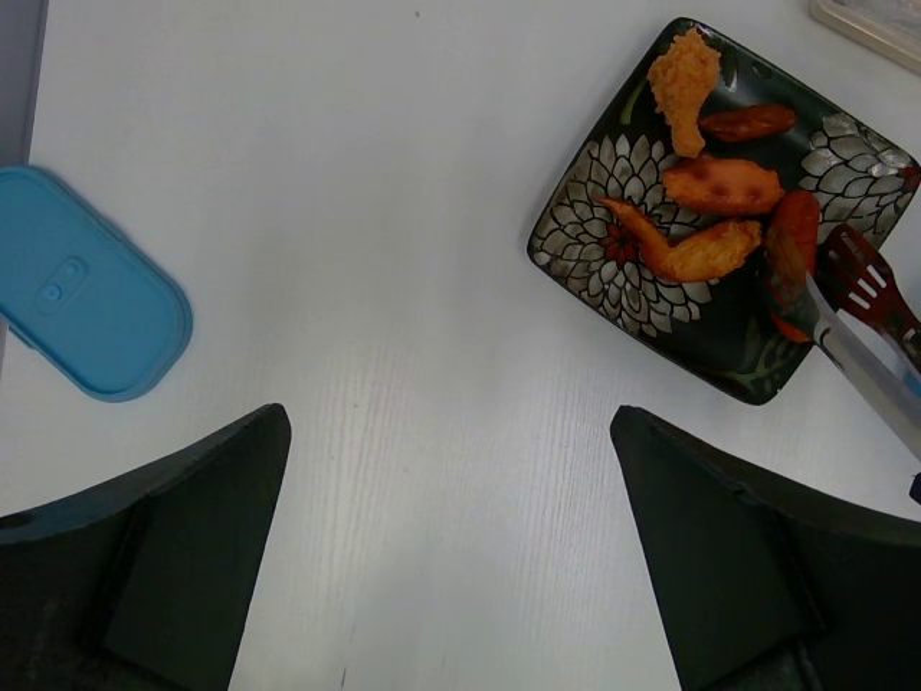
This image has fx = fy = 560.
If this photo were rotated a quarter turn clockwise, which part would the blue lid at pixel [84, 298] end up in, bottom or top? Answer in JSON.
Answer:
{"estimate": "top"}
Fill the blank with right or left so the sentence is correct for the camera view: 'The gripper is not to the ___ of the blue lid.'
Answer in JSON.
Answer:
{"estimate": "left"}
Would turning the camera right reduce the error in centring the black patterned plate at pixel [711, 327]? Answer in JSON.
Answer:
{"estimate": "yes"}
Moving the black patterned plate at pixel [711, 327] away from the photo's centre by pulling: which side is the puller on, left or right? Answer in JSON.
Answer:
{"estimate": "right"}
